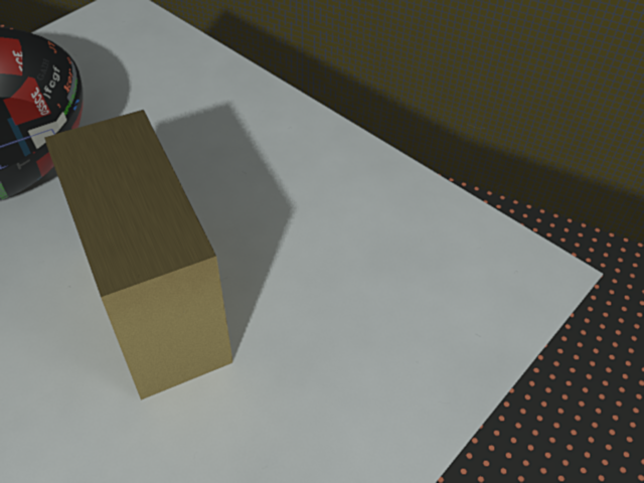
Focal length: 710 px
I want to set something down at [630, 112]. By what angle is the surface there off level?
Around 90 deg
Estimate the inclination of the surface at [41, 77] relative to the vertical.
Around 35 deg
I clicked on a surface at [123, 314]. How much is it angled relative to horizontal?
Around 90 deg
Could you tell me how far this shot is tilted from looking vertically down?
Around 39 deg
